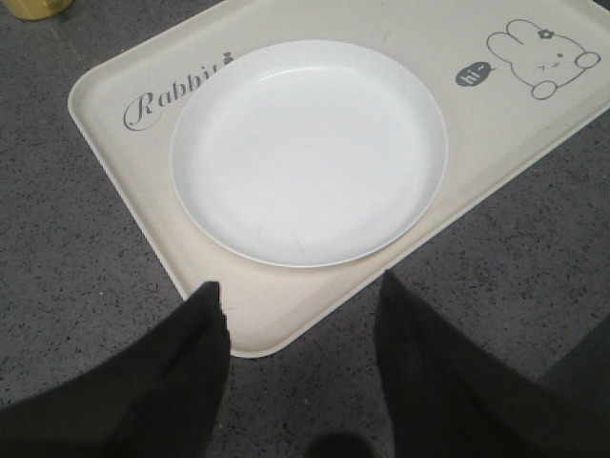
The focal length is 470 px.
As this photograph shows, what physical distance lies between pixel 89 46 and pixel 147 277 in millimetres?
226

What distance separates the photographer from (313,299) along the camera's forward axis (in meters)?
0.278

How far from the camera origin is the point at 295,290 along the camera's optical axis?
0.923 feet

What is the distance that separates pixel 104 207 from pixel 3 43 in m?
0.212

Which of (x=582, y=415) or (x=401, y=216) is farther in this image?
(x=401, y=216)

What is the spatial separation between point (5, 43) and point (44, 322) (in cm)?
26.9

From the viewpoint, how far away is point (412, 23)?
38.2 cm

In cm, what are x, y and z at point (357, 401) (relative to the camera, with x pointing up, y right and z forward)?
(-10.2, 2.8, 24.9)

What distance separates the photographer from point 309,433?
24.3 cm

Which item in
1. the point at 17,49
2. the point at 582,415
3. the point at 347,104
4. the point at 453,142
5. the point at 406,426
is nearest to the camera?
the point at 582,415

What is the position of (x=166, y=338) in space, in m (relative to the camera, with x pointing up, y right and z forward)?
(-0.024, -0.026, 0.087)

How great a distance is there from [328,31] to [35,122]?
0.241 m

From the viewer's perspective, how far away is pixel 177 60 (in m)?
0.382

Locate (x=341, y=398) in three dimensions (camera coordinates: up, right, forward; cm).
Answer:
(-10.1, 1.9, 25.0)

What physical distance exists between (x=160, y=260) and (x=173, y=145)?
3.20 inches

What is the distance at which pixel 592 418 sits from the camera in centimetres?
6.5

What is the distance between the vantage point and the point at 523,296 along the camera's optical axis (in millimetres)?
270

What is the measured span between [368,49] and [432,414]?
0.312 metres

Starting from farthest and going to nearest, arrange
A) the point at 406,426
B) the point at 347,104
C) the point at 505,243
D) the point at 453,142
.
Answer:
the point at 347,104, the point at 453,142, the point at 505,243, the point at 406,426

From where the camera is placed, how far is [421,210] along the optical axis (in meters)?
0.286

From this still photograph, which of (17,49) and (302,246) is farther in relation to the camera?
(17,49)

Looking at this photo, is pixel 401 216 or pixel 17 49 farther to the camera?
pixel 17 49

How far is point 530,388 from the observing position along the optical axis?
73mm
